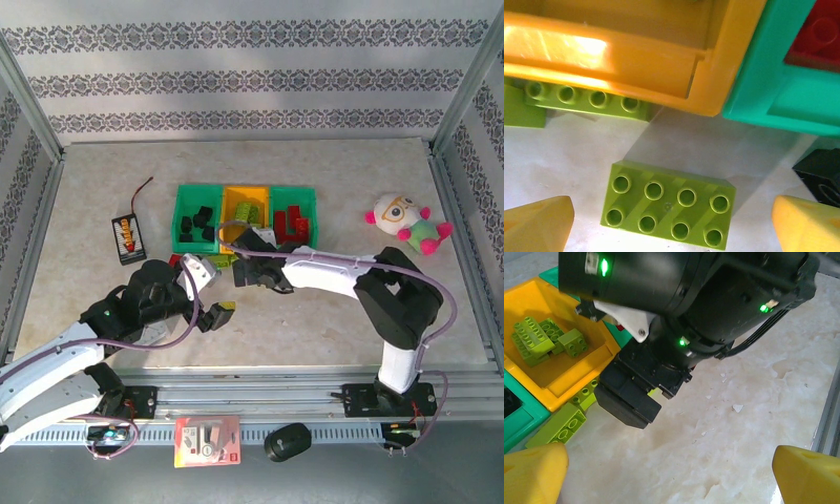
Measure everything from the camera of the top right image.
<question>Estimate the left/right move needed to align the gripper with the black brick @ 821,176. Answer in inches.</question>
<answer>right: 2.7 in</answer>
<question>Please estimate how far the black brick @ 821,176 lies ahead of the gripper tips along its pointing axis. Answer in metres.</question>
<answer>0.008 m</answer>
